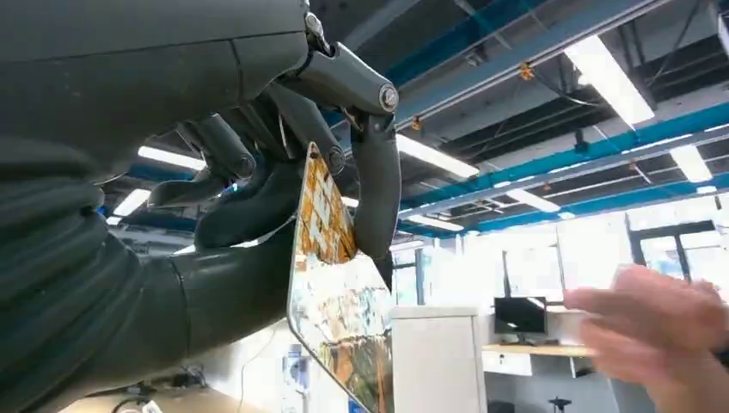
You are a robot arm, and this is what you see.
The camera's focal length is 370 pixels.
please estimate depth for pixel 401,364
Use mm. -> 439 mm
